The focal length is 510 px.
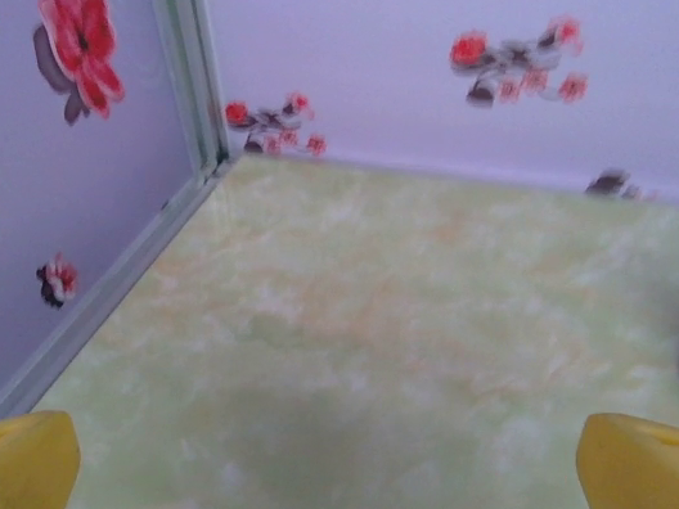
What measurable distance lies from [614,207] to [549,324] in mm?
160

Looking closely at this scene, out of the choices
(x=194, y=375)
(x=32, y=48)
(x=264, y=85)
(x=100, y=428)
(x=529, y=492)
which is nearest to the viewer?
(x=529, y=492)

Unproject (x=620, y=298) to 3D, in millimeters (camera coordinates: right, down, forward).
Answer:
(192, 30, 352)

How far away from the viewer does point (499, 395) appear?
29.5 cm

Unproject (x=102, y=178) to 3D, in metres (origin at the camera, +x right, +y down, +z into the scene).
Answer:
(-0.202, -0.065, 0.420)

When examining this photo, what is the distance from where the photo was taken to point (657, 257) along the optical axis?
0.38 meters

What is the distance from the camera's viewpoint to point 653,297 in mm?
351

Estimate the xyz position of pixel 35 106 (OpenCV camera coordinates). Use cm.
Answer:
(-21.5, -10.5, 34.4)

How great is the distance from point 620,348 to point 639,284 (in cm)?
6.8

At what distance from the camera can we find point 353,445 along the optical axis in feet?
0.90

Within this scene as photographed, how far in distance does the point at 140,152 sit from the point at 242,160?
97 mm

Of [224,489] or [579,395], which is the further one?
[579,395]

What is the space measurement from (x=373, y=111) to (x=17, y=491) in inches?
18.10

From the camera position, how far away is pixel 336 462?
0.27 meters

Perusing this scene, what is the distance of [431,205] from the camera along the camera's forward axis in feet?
1.44

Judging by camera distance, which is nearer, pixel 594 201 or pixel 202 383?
pixel 202 383

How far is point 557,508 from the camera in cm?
24.7

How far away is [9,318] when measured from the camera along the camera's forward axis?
1.151 ft

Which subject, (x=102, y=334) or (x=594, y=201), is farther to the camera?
(x=594, y=201)

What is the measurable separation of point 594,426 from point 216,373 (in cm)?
25.3

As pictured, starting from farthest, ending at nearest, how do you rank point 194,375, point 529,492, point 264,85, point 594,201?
point 264,85 > point 594,201 > point 194,375 > point 529,492

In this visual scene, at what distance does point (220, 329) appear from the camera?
0.34 m
